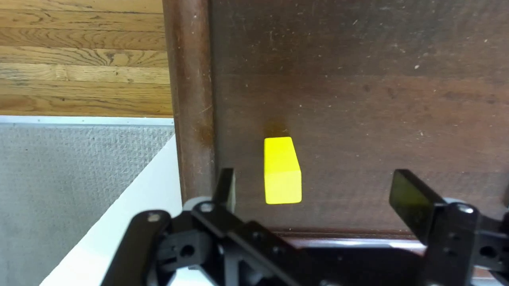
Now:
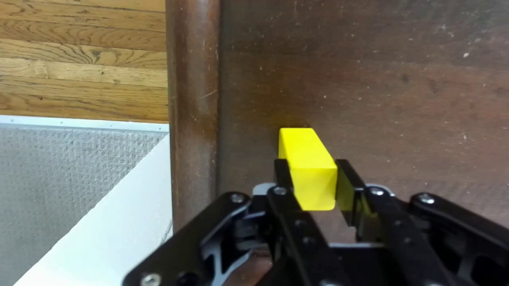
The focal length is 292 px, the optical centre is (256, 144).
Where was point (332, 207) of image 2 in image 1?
[300, 200]
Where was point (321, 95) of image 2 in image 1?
[298, 105]
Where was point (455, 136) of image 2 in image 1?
[413, 133]
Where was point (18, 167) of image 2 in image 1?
[47, 162]
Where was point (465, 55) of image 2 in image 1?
[416, 66]
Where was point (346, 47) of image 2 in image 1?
[315, 66]
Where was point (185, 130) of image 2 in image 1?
[188, 139]
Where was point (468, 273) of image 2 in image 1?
on the gripper
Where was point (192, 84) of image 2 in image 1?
[191, 103]
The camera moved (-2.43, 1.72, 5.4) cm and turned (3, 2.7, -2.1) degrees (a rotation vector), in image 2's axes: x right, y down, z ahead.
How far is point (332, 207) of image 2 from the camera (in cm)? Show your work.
Match in image 1: (300, 200)
Lens distortion: small
Corrected for the turn = (300, 200) rotated by (-3, -2.7, 2.1) degrees = (284, 217)
Disparity in x = 284 − 332 = -48 px
Pixels from centre = 284 − 256 = 28 px
Depth = (focal length × move right − pixels from centre × move ahead) ÷ disparity = (292 × (-2.43) − 28 × 5.4) ÷ (-48) = (-709.56 − 151.2) ÷ (-48) = -860.76 ÷ (-48) = 17.9 cm
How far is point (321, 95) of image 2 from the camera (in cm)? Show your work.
Match in image 1: (298, 105)
Lens distortion: small
Corrected for the turn = (298, 105) rotated by (-3, -2.7, 2.1) degrees = (285, 122)
Disparity in x = 285 − 321 = -36 px
Pixels from centre = 285 − 256 = 29 px
Depth = (focal length × move right − pixels from centre × move ahead) ÷ disparity = (292 × (-2.43) − 29 × 5.4) ÷ (-36) = (-709.56 − 156.6) ÷ (-36) = -866.16 ÷ (-36) = 24.1 cm
